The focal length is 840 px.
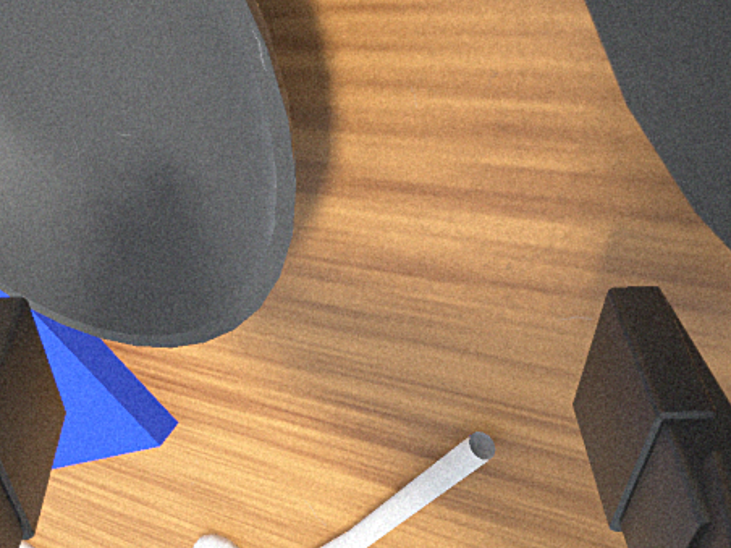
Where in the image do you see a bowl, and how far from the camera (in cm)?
[52,83], 15.3 cm

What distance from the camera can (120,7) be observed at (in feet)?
0.44

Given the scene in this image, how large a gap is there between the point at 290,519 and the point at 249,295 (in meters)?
0.12

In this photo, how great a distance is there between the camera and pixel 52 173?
16.6 centimetres

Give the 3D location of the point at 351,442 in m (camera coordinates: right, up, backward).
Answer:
(-0.003, -0.038, -0.192)

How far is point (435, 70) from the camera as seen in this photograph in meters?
0.12

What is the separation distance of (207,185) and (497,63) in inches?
2.28

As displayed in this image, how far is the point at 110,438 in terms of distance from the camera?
0.756 feet

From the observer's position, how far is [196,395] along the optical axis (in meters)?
0.21

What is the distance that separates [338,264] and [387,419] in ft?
0.14

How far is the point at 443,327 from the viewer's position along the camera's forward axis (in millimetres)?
154

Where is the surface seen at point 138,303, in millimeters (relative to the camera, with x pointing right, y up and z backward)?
(-44, -6, -158)

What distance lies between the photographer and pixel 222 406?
0.21 metres

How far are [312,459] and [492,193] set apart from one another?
10.0 centimetres

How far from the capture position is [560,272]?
13.4 centimetres
